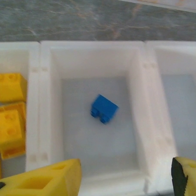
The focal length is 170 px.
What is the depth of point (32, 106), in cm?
16.2
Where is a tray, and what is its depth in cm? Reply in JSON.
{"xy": [91, 45], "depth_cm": 19.6}
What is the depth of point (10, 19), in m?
0.277
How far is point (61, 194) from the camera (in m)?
0.070
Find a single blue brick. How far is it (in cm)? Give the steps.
Location: (104, 109)
Endpoints: (92, 102), (113, 116)
Size in the image = √((113 - 92)² + (116 - 102)²) = 25 px
Physical size ≈ 3.3 cm
Distance from the camera = focal length × physical size / size in the image = 170 × 3.3 / 25 = 22.4 cm
